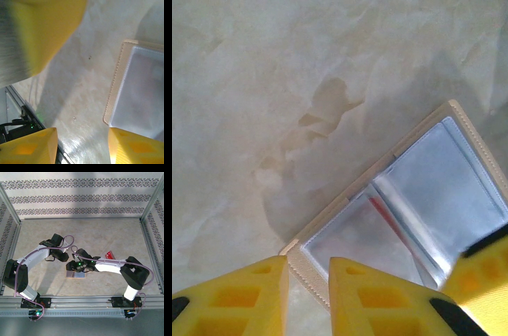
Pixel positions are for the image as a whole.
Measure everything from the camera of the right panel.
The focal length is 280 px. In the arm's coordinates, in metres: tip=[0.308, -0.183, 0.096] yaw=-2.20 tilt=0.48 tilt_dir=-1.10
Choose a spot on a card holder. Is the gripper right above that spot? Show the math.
Card holder: at (423, 203)
Where the gripper would land: (278, 220)
Offset right in the picture ≈ 0.098 m
Offset up in the picture ≈ 0.010 m
Picture right, in the arm's axes = (cos(yaw), sin(yaw)) = (cos(-2.20), sin(-2.20)) = (-0.589, -0.808)
Picture up, in the arm's axes = (-sin(yaw), cos(yaw)) = (0.808, -0.589)
Move = offset right × picture right + offset up × picture up = 0.098 × (-0.589, -0.808) + 0.010 × (0.808, -0.589) = (-0.050, -0.085) m
New position = tip + move = (0.308, -0.183) + (-0.050, -0.085) = (0.258, -0.268) m
Distance to move = √((-0.050)² + (-0.085)²) = 0.099 m
Lined up (within 0.02 m)? 0.099 ≥ 0.02, so no
